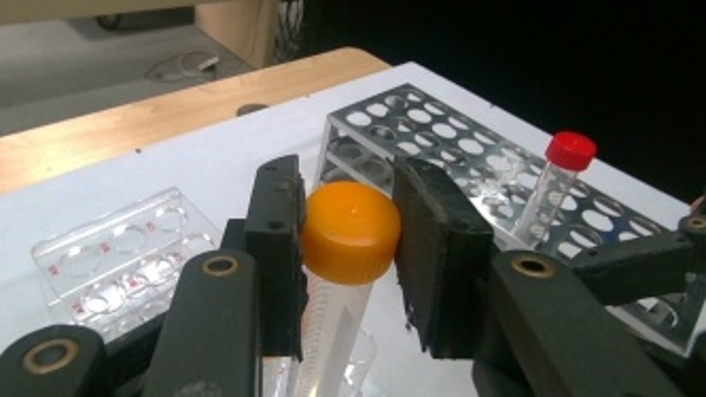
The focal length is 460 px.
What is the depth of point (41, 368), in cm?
5.4
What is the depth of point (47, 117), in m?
1.555
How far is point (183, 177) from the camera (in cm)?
37.3
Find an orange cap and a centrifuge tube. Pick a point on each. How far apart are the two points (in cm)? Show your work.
Orange cap: at (353, 226), depth ≈ 9.6 cm
Centrifuge tube: at (571, 147), depth ≈ 22.9 cm
Gap across the image ≈ 12.8 cm
Depth gap = 22.9 - 9.6 = 13.3 cm
Total distance = sqrt(gap across the image^2 + depth gap^2) = sqrt(12.8^2 + 13.3^2) = 18.5 cm
